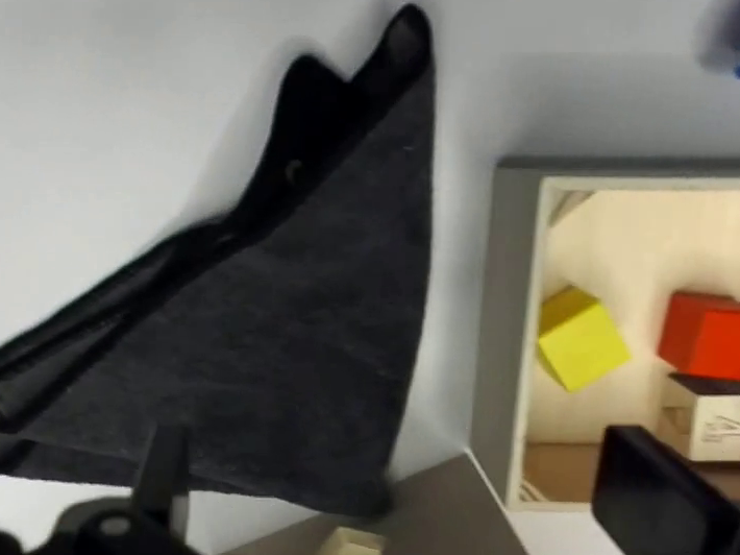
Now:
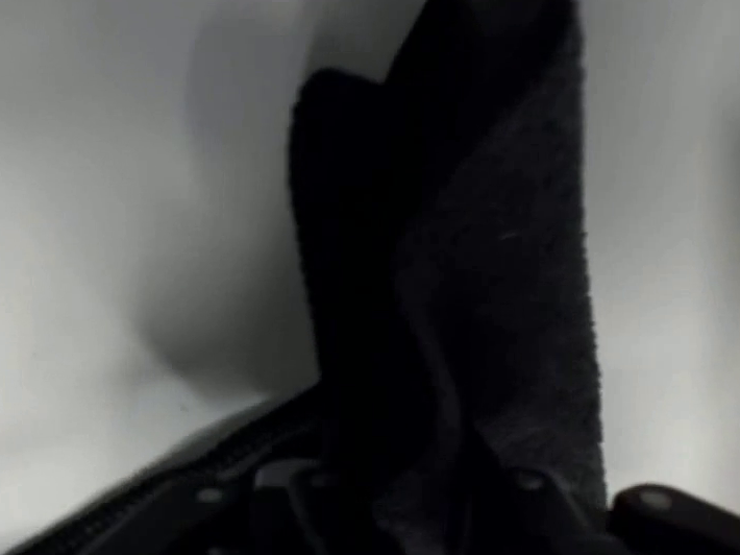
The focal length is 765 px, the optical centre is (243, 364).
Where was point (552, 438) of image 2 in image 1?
[343, 273]
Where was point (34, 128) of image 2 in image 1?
[124, 91]
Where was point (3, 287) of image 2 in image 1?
[98, 164]
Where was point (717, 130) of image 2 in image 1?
[456, 138]
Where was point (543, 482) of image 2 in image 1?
on the gripper
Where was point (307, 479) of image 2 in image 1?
on the gripper
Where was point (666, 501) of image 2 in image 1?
on the gripper
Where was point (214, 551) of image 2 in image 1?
on the gripper
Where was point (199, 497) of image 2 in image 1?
on the gripper
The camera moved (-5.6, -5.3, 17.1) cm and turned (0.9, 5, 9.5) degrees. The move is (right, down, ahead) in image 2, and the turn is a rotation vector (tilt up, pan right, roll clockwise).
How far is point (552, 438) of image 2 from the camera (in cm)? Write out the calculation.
In image 1: (343, 273)
Lens distortion: small
Corrected for the turn = (343, 273) rotated by (-0.9, -5, -9.5) degrees = (261, 276)
Disparity in x = 261 - 552 = -291 px
Pixels from centre = 261 - 243 = 18 px
Depth = (focal length · move right - pixels from centre · move ahead) / disparity = (765 · (-5.6) - 18 · 17.1) / (-291) = (-4284 - 307.8) / (-291) = -4591.8 / (-291) = 15.8 cm
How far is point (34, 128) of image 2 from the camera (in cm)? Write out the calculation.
In image 1: (124, 91)
Lens distortion: small
Corrected for the turn = (124, 91) rotated by (-0.9, -5, -9.5) degrees = (12, 128)
Disparity in x = 12 - 34 = -22 px
Pixels from centre = 12 - 243 = -231 px
Depth = (focal length · move right - pixels from centre · move ahead) / disparity = (765 · (-5.6) - (-231) · 17.1) / (-22) = (-4284 - (-3950.1)) / (-22) = -333.9 / (-22) = 15.2 cm
